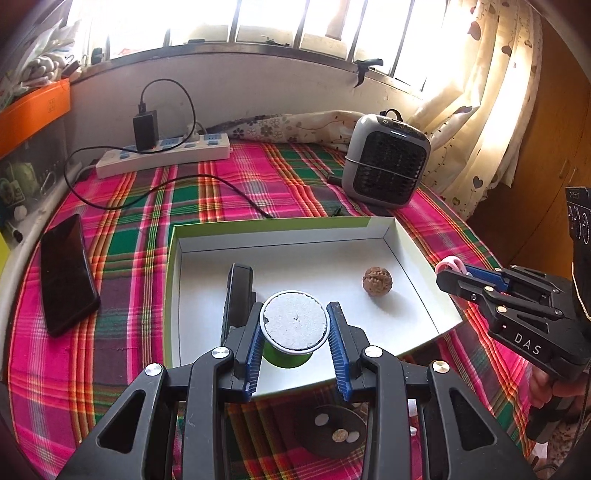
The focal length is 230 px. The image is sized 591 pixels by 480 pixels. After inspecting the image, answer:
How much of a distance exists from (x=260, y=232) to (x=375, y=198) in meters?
0.192

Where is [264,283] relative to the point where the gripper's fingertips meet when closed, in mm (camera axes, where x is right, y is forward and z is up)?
(-27, 71, 6)

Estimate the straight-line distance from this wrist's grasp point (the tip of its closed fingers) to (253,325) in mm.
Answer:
39

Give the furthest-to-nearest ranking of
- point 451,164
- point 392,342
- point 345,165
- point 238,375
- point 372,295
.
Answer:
point 451,164, point 345,165, point 372,295, point 392,342, point 238,375

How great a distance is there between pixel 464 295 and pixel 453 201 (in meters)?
0.875

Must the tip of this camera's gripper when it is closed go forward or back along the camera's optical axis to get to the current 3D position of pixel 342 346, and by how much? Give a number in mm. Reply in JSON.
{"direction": "back", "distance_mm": 48}

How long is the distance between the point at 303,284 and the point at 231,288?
0.072 m

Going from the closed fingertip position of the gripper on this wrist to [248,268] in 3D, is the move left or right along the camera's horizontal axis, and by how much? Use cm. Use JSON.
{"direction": "left", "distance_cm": 3.7}

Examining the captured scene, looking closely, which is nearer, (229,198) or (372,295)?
(372,295)

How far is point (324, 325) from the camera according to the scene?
0.105 meters

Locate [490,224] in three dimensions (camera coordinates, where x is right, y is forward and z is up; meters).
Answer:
(0.877, 0.742, 0.119)

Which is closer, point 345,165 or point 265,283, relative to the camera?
point 265,283

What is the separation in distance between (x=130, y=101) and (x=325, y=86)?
0.437m

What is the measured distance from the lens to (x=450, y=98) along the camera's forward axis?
393 mm

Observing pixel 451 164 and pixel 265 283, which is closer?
pixel 265 283

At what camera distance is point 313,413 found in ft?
0.384

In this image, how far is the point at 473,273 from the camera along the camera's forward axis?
0.148 m

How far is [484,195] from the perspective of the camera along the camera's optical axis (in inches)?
28.48

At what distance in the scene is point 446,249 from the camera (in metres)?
0.299

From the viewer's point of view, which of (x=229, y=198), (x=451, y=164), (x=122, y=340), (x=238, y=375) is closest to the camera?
(x=238, y=375)

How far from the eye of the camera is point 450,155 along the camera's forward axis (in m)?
0.598

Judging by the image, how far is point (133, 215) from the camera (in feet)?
0.760

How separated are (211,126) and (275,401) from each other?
498mm

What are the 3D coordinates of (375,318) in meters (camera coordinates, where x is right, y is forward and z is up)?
(0.074, 0.195, -0.063)

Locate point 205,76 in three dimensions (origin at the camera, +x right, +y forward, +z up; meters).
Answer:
(-0.183, 0.335, 0.355)

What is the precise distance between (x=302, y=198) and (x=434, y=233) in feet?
0.730

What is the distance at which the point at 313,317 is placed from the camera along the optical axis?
0.350 feet
